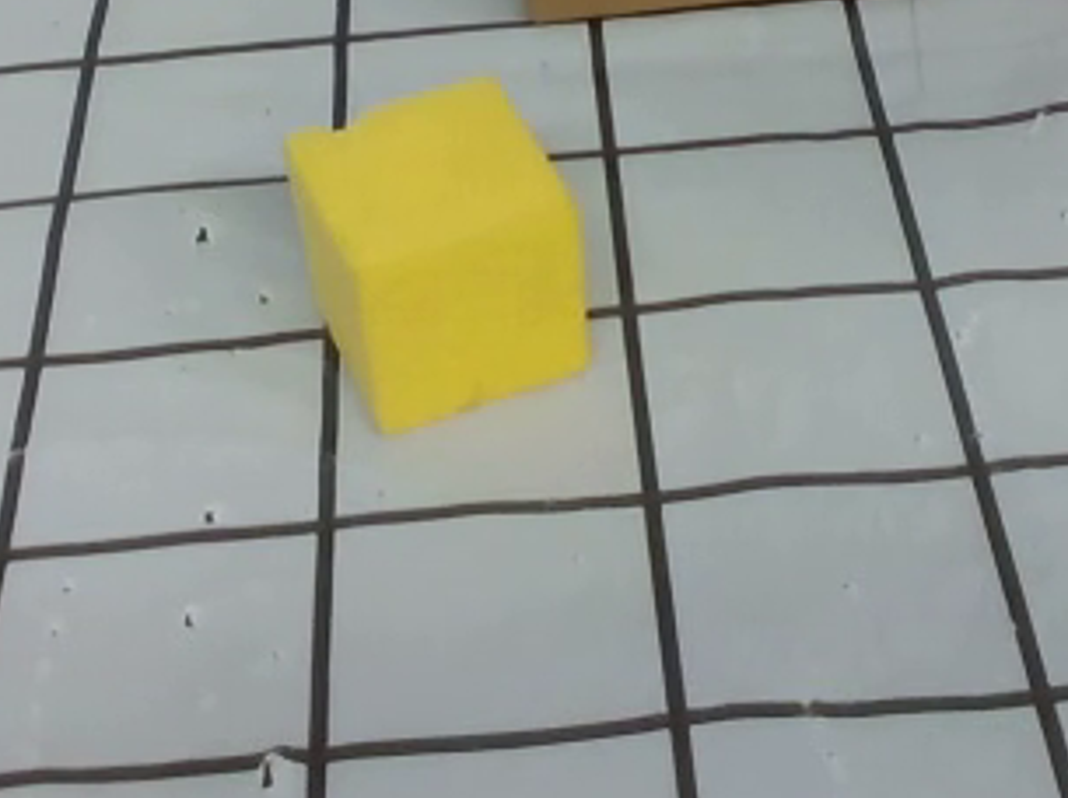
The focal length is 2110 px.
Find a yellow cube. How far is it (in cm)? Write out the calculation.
Location: (435, 211)
Endpoints: (397, 101), (492, 398)
Apparent size = sqrt((492 - 397)^2 + (398 - 101)^2) = 312 px
Real size ≈ 4.9 cm
Depth = focal length * real size / apparent size = 2110 * 4.9 / 312 = 33.1 cm
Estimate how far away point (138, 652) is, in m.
0.30
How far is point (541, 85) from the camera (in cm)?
39.6
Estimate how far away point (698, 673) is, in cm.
29.3
